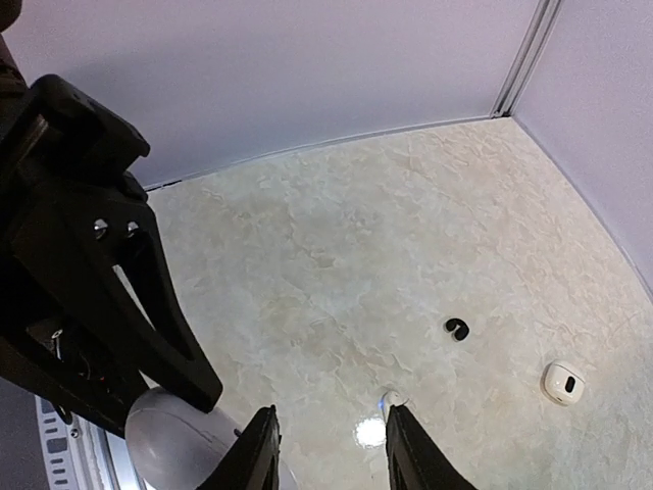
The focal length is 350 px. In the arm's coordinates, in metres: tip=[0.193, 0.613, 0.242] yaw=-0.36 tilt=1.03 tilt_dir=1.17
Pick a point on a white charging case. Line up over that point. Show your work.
White charging case: at (563, 385)
Spot straight below the gripper: (313, 442)
Error right in the picture ≈ 0.269 m
Error up in the picture ≈ 0.027 m
Picture right, in the arm's axes = (cos(yaw), sin(yaw)) = (cos(-0.36), sin(-0.36)) = (0.936, -0.352)
Picture up, in the arm's axes = (-sin(yaw), cos(yaw)) = (0.352, 0.936)
Move = error right × picture right + error up × picture up = 0.269 × (0.936, -0.352) + 0.027 × (0.352, 0.936) = (0.261, -0.069) m
Goal = tip + move = (0.193, 0.613) + (0.261, -0.069) = (0.454, 0.544) m
Length of the move = √(0.261² + (-0.069)²) = 0.270 m
Already lined up (within 0.02 m)? 0.270 ≥ 0.02, so no
